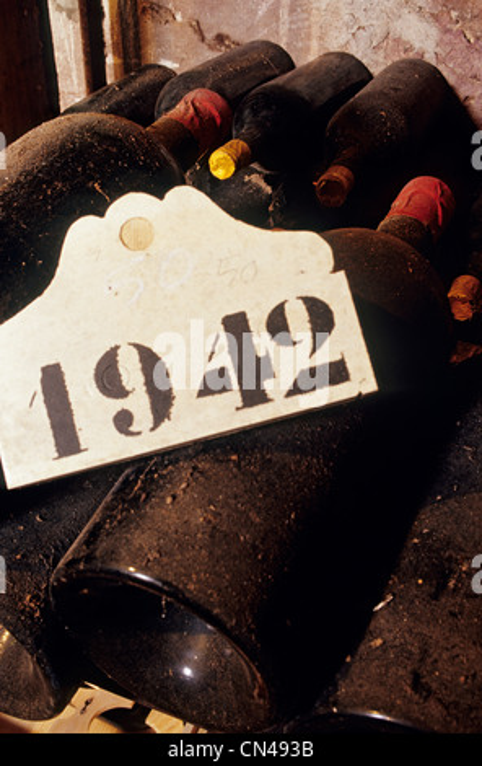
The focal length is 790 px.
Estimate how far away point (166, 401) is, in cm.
38.1
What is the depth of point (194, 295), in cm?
38.5
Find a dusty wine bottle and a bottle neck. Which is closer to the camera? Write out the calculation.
Dusty wine bottle: at (267, 517), depth ≈ 36.9 cm
Bottle neck: at (194, 126), depth ≈ 71.2 cm
Comparison: 36.9 < 71.2
Closer to the camera: dusty wine bottle
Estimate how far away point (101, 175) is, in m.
0.511
